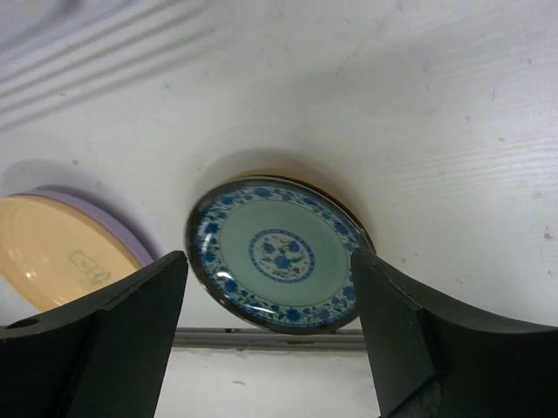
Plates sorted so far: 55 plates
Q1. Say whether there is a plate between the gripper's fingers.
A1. Yes, there is.

Q2. Compute the depth of point 409,232 in camera coordinates. I need it in cm. A rough figure will do.
A2. Point 409,232 lies at roughly 24 cm from the camera.

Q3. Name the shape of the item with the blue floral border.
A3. Round

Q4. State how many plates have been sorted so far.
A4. So far, 55 plates have been sorted.

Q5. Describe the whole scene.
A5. A gripper with two dark fingers is over a scuffed white surface, with a pale green plate with a blue floral pattern between its fingers. To the left is a light orange plate with a purple one showing beneath it. Blurry pale bars or stripes with shadows appear in the upper left corner.

